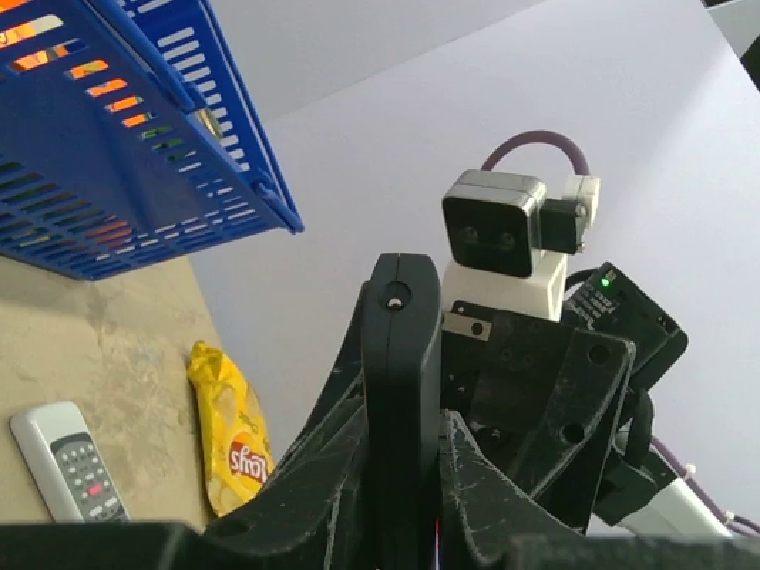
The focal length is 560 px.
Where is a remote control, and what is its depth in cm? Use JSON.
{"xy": [53, 438], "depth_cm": 36.9}
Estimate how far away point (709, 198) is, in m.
0.860
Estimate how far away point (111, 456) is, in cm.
44.8
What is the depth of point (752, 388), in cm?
82.1
